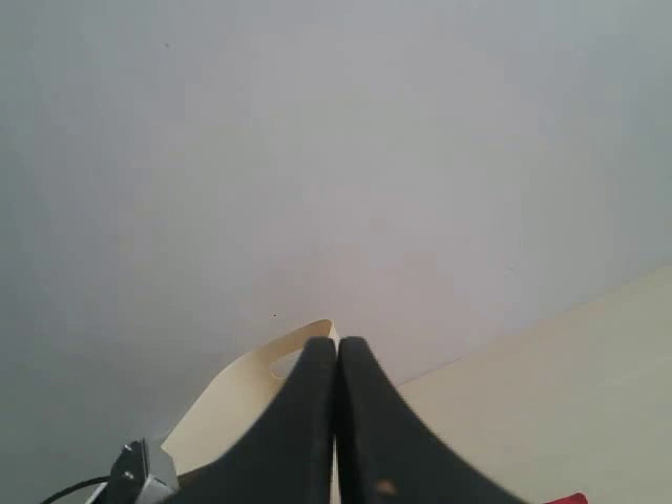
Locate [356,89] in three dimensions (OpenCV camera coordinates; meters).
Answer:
(0.026, -0.166, 0.603)

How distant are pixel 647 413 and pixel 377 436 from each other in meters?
0.453

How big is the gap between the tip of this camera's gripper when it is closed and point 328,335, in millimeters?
534

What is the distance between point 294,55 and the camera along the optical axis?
1.972 ft

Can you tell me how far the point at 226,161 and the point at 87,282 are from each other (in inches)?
10.34

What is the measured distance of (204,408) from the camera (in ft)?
1.968

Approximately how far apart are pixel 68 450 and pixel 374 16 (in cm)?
74.9

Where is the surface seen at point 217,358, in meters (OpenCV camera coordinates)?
(-0.160, 0.174, 0.716)

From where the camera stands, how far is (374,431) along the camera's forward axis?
0.256 ft

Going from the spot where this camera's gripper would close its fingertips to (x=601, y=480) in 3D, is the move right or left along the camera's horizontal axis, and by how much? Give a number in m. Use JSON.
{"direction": "right", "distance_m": 0.203}

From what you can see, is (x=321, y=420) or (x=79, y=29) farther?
(x=79, y=29)

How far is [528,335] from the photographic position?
63.7 cm

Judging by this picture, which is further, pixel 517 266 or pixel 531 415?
pixel 517 266

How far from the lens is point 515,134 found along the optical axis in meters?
0.597

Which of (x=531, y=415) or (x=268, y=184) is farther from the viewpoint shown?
(x=268, y=184)

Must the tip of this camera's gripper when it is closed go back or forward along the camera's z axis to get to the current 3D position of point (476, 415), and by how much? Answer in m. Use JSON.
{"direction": "forward", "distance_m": 0.427}

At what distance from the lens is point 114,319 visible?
71.7cm

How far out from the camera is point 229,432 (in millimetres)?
610

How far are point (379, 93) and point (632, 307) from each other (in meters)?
0.371

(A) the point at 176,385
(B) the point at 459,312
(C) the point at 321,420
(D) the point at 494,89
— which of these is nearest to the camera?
(C) the point at 321,420

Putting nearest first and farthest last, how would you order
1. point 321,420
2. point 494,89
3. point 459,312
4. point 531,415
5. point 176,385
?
point 321,420, point 531,415, point 494,89, point 459,312, point 176,385

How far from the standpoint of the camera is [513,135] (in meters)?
0.598

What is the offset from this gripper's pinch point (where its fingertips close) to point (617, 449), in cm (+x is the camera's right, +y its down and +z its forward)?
(22.5, 14.1, 29.4)

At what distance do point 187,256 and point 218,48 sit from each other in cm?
26.4

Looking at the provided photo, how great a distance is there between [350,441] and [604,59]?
0.607 meters

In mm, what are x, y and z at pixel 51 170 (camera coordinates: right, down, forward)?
(-362, -79, 670)

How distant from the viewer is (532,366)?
57.4 centimetres
